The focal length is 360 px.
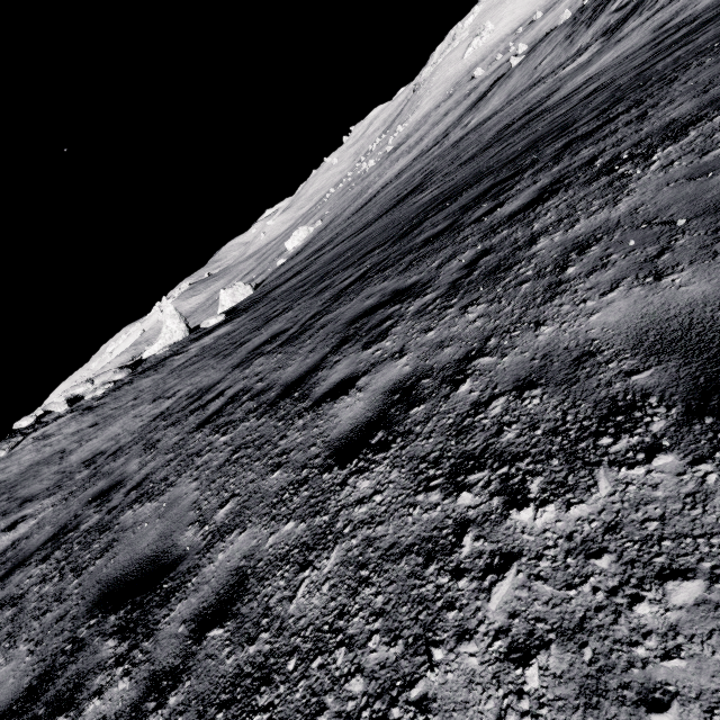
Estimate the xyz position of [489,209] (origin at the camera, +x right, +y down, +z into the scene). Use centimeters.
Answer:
(213, -247, 591)

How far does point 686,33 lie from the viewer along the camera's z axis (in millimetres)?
10789

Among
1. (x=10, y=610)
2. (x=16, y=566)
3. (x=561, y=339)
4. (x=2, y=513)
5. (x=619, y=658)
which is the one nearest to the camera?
(x=619, y=658)

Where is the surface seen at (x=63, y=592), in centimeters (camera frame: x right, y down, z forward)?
(-323, 253, 393)

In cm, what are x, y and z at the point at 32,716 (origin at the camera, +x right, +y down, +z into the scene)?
(-230, 250, 252)

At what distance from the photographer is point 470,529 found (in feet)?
5.31

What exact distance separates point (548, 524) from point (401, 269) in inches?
209

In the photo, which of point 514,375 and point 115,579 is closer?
point 514,375

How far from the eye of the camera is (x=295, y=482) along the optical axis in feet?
9.24

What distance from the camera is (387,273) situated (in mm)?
6453

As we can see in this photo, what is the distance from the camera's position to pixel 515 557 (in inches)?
55.6

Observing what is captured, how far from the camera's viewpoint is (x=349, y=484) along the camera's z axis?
2391mm

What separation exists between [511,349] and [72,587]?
5037mm

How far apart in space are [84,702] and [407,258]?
6.53m

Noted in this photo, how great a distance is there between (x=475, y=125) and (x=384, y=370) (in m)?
40.5

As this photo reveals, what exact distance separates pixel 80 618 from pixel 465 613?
12.1ft

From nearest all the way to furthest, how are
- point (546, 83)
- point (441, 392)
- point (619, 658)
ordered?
point (619, 658), point (441, 392), point (546, 83)

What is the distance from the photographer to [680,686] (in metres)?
0.93

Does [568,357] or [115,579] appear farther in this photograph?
[115,579]

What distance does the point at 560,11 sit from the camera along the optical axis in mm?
66188

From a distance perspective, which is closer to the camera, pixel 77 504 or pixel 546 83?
pixel 77 504

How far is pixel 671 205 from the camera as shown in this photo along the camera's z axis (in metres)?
2.70

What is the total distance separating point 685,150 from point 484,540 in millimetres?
4073
